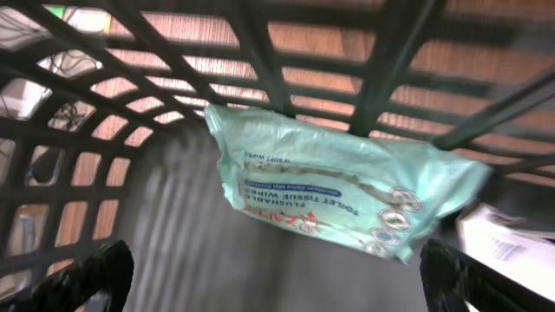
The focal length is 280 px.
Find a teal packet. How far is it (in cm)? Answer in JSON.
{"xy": [359, 191], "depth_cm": 13.4}
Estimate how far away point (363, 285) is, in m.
0.170
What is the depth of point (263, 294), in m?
0.182
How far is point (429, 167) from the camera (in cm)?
11.5
